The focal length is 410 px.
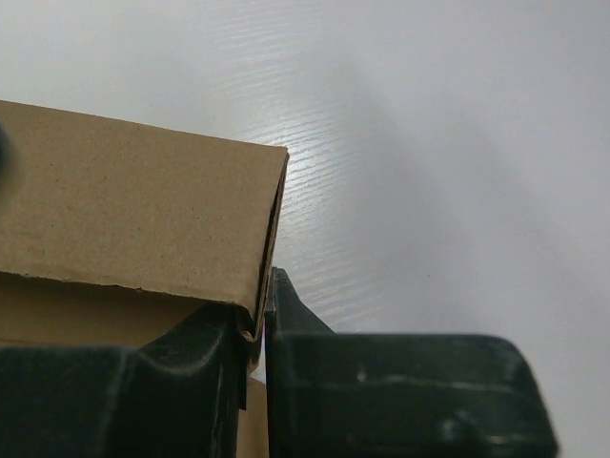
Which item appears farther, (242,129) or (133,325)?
(242,129)

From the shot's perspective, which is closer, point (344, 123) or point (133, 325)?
point (133, 325)

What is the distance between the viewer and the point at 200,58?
0.23 metres

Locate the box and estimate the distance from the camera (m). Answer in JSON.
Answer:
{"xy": [86, 200], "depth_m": 0.095}

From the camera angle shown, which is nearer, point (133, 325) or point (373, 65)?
point (133, 325)

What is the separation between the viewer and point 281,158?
0.11m

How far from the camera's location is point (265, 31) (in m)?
0.25

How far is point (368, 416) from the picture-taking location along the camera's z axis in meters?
0.03

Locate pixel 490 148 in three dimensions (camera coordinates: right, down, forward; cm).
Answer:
(10.8, -4.7, 24.9)

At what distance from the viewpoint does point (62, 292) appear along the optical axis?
16.3 centimetres

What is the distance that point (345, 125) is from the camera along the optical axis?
234 mm

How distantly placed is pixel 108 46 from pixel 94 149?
0.15 metres

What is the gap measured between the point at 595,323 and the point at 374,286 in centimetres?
11.9

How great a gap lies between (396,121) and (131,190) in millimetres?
181

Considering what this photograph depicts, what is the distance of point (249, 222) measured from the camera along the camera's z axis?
0.326ft

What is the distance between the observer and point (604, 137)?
0.27m

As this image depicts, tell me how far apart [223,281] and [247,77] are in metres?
0.17

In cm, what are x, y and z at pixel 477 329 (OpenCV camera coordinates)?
(8.4, 4.9, 20.7)
